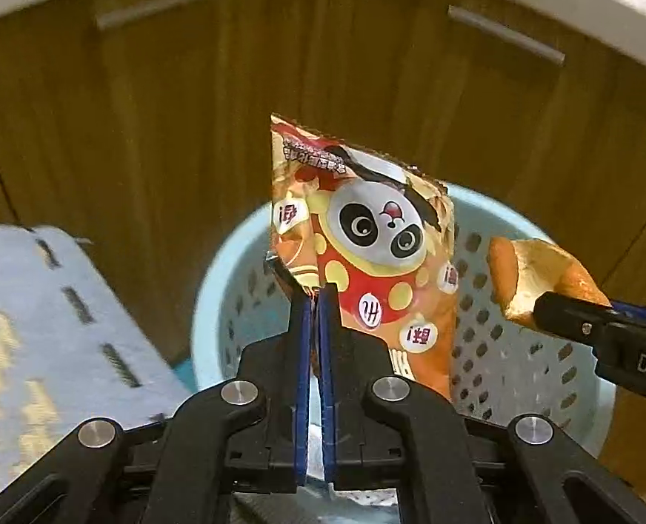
### Depth reading at pixel 535,72?
430 mm.

### Does the gap between the lens and pixel 218,121 exceed 300 mm? True or false?
True.

### Checking: how far is the panda snack bag at 375,247 from my camera right now?
153 mm.

### What's the camera's distance to pixel 224,366?
243 mm.

### Camera-to-pixel 162,33 range?
402 mm.

### Is the camera closer to pixel 241,9 than to pixel 493,233? True or false?
False.

